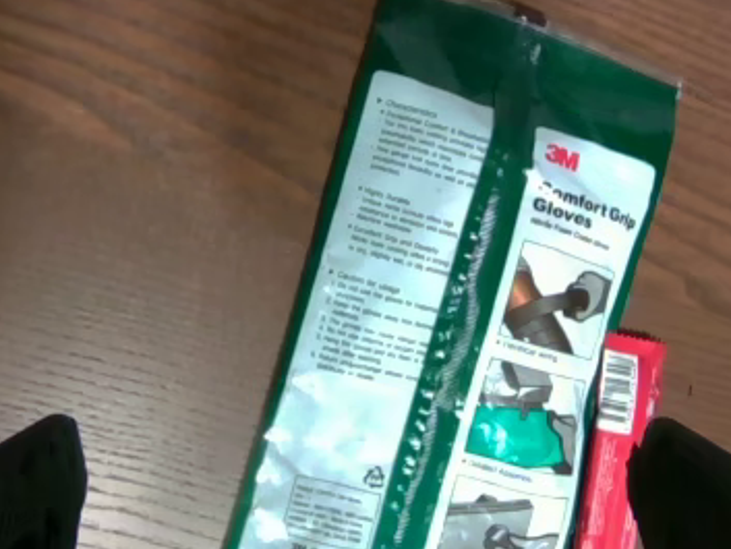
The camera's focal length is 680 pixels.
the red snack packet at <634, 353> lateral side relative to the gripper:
Right
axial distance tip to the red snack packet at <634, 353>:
160 millimeters
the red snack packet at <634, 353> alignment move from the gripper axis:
120 millimeters to the right, 107 millimeters down
